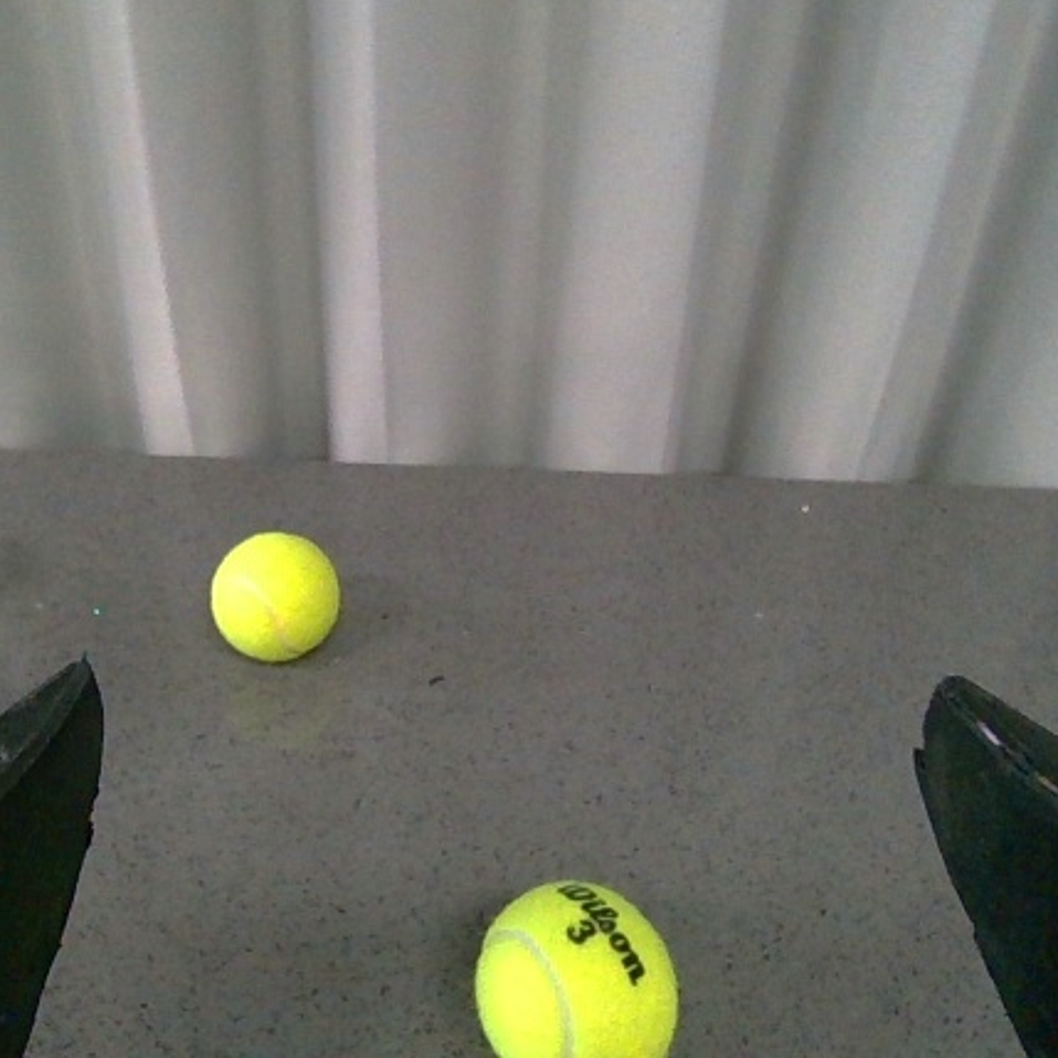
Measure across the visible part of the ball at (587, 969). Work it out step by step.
Physical span: about 6.5 cm
Edge pixels: (477, 969), (674, 969)
Span in pixels = 674 - 477 = 197 px
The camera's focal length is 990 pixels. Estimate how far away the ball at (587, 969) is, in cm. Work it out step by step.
Distance = focal length * physical span / span in pixels = 990 * 6.5 / 197 = 32.7 cm
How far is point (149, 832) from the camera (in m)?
0.425
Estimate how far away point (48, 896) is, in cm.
8.8
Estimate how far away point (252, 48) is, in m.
0.584
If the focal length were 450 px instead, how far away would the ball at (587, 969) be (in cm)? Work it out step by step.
Distance = focal length * physical span / span in pixels = 450 * 6.5 / 197 = 14.8 cm
